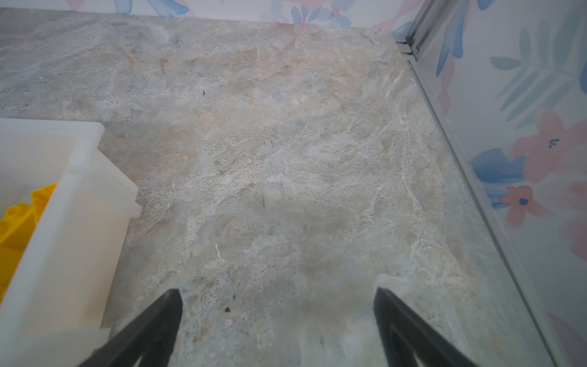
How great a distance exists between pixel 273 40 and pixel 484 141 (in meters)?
0.34

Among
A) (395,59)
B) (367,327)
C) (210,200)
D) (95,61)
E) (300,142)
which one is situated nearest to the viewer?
(367,327)

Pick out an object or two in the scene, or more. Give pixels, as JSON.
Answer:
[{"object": "yellow bin", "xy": [17, 229]}]

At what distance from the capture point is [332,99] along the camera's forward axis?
0.28 metres

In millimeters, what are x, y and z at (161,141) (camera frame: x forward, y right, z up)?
(228, -134, 44)

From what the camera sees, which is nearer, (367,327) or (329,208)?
(367,327)

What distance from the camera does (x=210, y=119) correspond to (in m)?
0.25

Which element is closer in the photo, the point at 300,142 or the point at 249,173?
the point at 249,173

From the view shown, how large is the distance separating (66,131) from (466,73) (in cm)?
48.0

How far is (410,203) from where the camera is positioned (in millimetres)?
222

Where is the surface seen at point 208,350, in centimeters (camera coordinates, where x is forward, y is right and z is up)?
(15.4, -5.6, -11.7)

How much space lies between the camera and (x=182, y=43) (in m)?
0.31

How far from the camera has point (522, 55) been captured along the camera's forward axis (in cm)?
25.1

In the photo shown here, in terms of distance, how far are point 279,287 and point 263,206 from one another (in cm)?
7.0

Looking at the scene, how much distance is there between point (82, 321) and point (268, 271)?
127mm

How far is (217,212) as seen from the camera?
0.651 feet

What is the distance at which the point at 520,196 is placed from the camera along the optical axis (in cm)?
25.5

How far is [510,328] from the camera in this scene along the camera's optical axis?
0.585 ft
